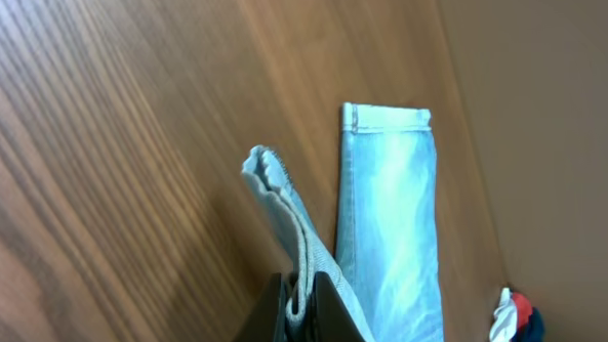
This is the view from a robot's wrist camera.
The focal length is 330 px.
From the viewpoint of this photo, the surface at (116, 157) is 0.245 m away.
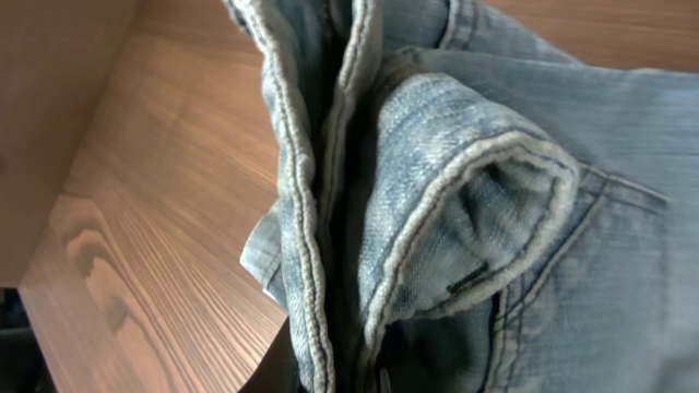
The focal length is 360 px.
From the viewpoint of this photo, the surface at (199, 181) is 0.416 m away.
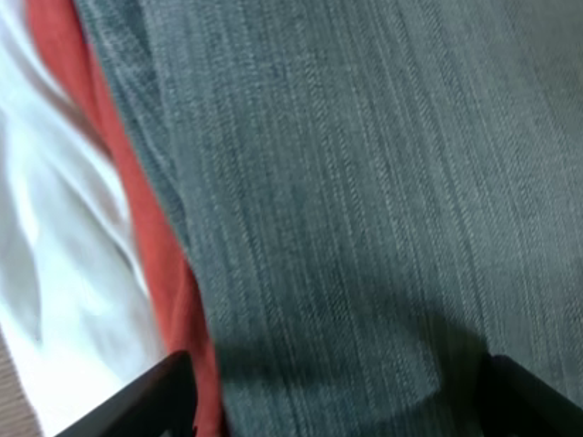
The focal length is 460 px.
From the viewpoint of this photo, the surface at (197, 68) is 0.096 m away.
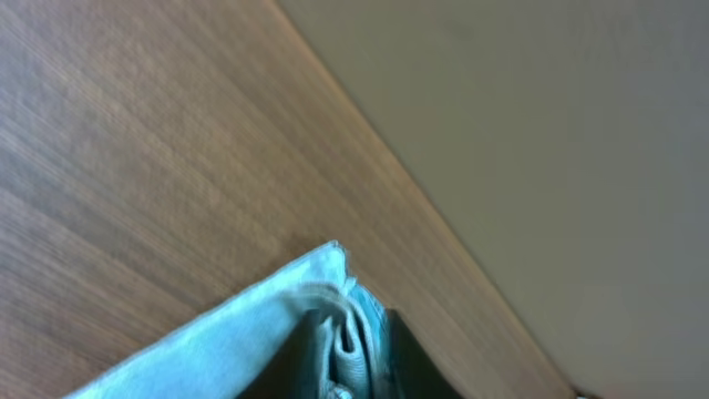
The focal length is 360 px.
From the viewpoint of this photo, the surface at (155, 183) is 0.200 m away.
